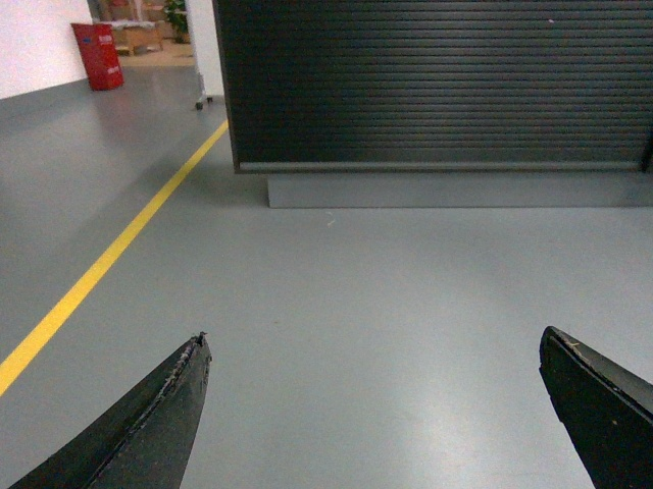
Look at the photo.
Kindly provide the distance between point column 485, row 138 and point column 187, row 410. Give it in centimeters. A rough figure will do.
About 136cm.

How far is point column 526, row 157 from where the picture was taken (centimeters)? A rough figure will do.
132cm.

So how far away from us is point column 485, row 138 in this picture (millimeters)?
That's 1292mm.

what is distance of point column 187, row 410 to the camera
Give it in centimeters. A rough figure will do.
Depth: 9cm.

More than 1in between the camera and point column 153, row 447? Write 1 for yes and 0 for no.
1

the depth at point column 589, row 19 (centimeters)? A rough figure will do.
The camera is 114cm from point column 589, row 19.

